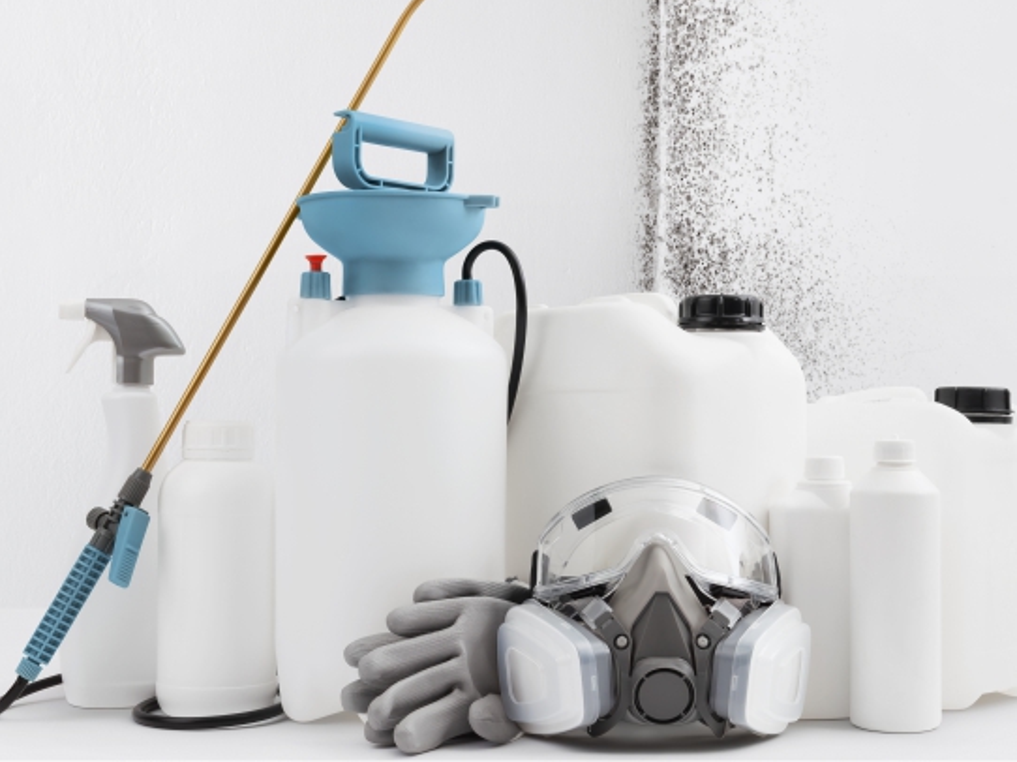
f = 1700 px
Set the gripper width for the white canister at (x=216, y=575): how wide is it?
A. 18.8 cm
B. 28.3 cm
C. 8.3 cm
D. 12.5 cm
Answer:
C
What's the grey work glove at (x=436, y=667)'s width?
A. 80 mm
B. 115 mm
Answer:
B
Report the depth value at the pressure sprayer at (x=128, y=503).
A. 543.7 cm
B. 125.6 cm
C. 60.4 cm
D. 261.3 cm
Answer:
B
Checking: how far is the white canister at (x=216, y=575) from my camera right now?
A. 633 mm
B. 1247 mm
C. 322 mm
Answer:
B
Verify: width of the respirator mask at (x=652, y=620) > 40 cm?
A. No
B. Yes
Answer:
A
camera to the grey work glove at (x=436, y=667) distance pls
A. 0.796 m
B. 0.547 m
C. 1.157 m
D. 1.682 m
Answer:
C
